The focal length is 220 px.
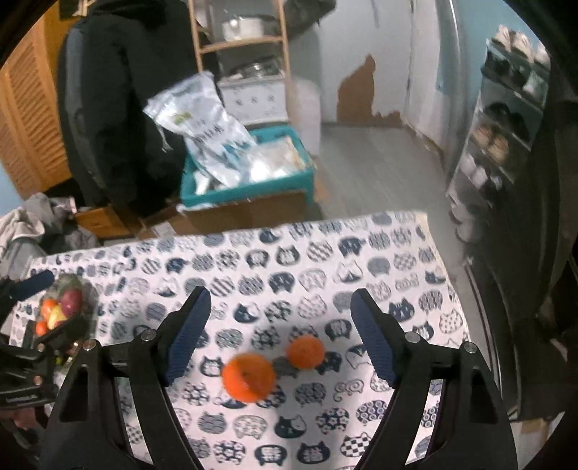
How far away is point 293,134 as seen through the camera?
0.657 metres

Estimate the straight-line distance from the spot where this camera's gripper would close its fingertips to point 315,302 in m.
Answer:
0.211

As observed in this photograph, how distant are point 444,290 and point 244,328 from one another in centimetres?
31.3

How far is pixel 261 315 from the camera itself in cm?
31.8

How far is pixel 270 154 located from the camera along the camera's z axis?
0.554 m

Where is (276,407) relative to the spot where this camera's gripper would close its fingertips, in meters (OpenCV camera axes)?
(-0.005, 0.189, 0.095)

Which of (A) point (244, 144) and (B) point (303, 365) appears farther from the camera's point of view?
(A) point (244, 144)

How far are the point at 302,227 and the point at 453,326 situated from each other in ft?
0.995

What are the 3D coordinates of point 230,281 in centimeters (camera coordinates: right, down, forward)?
(-8.0, 7.7, 35.2)

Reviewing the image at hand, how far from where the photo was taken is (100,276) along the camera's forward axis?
366 millimetres

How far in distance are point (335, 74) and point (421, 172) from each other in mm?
863

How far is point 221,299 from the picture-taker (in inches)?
13.21

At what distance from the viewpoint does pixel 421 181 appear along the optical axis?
1.034 meters

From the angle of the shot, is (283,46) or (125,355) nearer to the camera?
(125,355)

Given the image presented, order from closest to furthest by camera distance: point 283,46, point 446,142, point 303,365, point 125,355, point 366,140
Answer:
point 125,355, point 303,365, point 283,46, point 446,142, point 366,140

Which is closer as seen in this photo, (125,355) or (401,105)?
(125,355)

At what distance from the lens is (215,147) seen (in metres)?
0.542

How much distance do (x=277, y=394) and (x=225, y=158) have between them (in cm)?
54.5

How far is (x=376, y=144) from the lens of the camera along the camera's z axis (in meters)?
1.301

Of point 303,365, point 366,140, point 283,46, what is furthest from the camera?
point 366,140

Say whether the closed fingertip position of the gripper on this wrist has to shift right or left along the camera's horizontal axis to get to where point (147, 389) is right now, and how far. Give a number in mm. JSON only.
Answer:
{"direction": "left", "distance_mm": 41}

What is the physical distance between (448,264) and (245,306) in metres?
0.828

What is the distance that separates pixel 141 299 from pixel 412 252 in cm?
47.7

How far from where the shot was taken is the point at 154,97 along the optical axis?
0.467 metres

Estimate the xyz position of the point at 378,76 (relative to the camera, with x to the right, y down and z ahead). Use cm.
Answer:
(70.5, -112.2, 117.7)

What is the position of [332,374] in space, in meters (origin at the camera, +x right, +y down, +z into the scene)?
(0.071, 0.187, 0.250)

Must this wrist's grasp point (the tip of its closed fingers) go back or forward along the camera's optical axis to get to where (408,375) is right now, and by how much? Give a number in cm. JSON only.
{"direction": "back", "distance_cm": 7.7}
